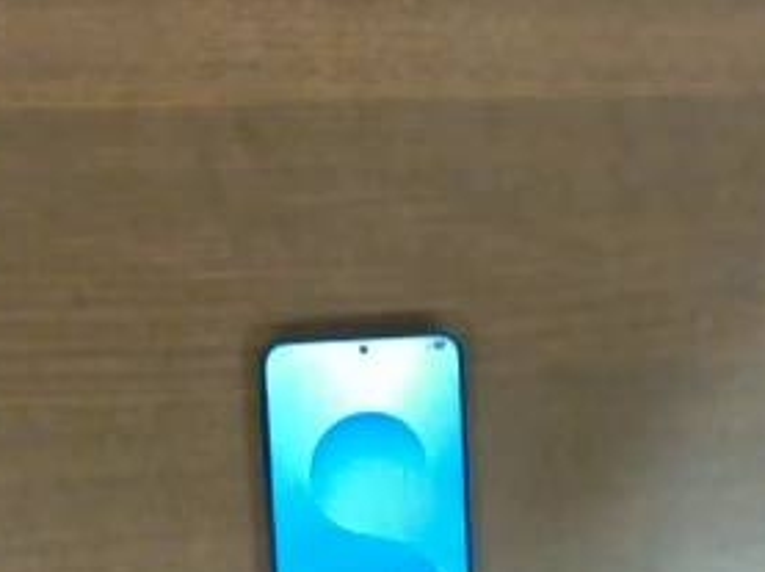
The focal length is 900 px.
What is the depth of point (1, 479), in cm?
31.3
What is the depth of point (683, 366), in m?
0.363
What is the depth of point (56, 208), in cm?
31.1
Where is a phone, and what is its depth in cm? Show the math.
Position in the image: (363, 396)
Opposite edges: (275, 551), (471, 542)
Span in pixels = sqrt((471 - 275)^2 + (551 - 542)^2) = 196 px
Actual span ≈ 7.3 cm
Distance = focal length * actual span / span in pixels = 900 * 7.3 / 196 = 33.5 cm
